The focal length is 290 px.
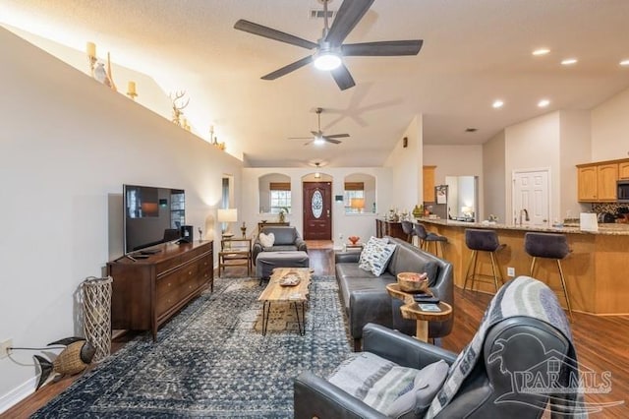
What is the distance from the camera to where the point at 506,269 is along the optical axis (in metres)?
4.05

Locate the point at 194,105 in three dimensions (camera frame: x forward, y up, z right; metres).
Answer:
(5.80, 2.05, -2.38)

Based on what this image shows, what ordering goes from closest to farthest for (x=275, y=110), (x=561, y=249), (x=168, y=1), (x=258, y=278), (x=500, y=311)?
1. (x=500, y=311)
2. (x=168, y=1)
3. (x=561, y=249)
4. (x=258, y=278)
5. (x=275, y=110)

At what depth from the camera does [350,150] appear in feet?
27.7

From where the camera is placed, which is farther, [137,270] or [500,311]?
[137,270]

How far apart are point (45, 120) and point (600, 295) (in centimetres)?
567

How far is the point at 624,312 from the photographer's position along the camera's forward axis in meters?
3.33

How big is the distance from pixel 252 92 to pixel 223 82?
57 cm

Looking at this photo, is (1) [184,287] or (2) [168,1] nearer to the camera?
(2) [168,1]

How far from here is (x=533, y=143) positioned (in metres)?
6.27

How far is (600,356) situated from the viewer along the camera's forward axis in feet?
8.07

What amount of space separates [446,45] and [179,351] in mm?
4367

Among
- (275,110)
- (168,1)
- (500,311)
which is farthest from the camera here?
(275,110)

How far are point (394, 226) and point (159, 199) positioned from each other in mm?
5097

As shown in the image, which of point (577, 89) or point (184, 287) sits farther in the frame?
point (577, 89)

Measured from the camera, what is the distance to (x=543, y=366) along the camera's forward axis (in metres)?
0.78

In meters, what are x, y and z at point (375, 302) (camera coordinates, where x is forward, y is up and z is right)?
(2.58, -0.82, 0.54)

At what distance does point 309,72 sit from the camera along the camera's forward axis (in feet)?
14.6

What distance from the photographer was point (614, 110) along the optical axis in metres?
5.37

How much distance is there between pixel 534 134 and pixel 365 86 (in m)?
4.07

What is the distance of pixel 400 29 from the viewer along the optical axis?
312cm

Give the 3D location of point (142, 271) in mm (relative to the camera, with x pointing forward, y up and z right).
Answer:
(2703, -576, -1582)

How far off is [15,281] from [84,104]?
154 cm
